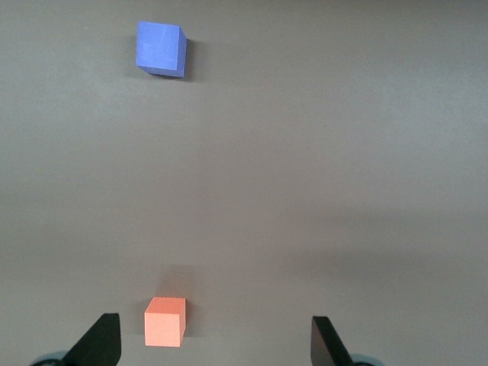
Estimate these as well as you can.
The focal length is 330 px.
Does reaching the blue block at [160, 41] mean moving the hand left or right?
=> Left
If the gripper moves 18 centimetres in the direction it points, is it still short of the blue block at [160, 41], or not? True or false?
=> True
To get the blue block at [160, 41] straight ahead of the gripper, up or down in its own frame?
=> Up
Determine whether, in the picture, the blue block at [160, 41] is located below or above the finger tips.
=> Above
